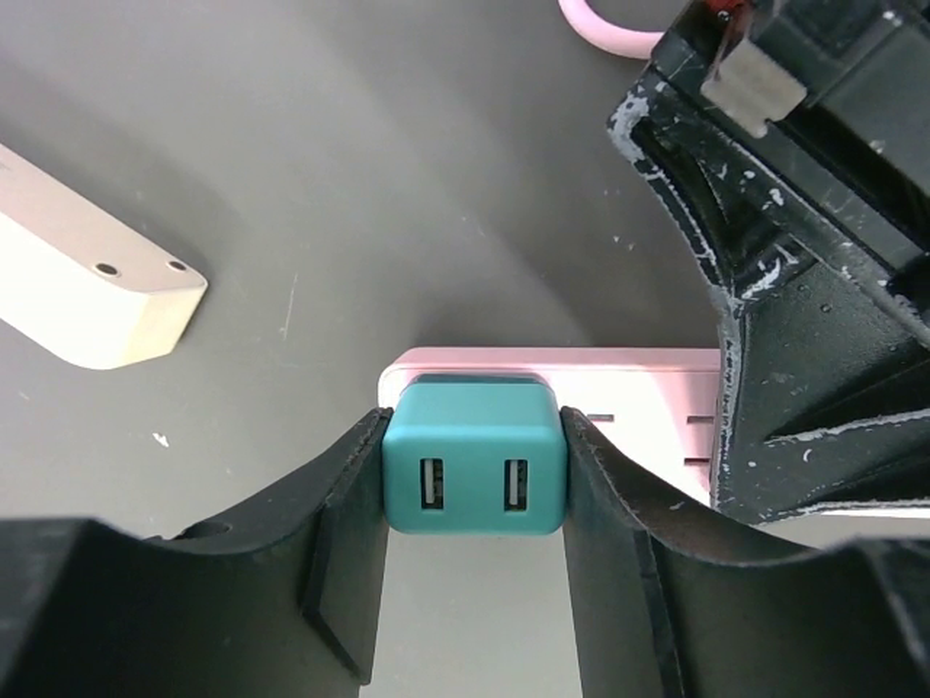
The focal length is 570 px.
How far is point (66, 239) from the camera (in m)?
0.167
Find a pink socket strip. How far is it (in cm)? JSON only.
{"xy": [650, 399], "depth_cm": 16.2}
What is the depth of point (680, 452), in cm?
16.4
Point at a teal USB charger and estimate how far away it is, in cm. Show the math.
Location: (472, 450)
Edge pixels: (382, 455), (565, 455)
Size in the image = 565 - 382 = 183 px
True size ≈ 4.0 cm
Distance = focal length · true size / size in the image = 570 · 4.0 / 183 = 12.5 cm
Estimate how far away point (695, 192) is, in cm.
9.4
